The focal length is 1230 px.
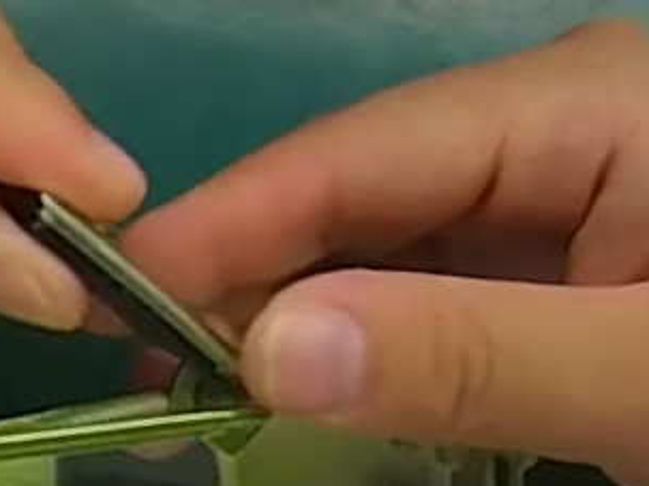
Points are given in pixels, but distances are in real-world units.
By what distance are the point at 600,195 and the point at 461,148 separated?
0.019 m

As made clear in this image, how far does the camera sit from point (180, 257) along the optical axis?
6.41 inches

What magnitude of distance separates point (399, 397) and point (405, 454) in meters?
0.036

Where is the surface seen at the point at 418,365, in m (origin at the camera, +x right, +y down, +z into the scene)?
(0.011, 0.014, 0.145)

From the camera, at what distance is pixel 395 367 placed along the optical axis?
146 millimetres

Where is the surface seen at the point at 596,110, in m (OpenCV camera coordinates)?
(0.034, -0.016, 0.152)

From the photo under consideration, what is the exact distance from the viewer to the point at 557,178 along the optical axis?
0.155 m

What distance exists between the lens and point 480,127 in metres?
0.154

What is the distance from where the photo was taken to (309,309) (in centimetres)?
14.4

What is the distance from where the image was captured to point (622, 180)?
6.03 inches

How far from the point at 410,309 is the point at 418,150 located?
0.071 ft

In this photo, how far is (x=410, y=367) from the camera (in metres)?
0.146

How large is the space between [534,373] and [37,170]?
0.062m

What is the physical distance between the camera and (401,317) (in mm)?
146

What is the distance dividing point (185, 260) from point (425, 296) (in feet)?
0.111

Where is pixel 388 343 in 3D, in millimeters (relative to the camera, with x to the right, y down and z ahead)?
(8, 12, 146)

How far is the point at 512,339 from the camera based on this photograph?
0.479ft
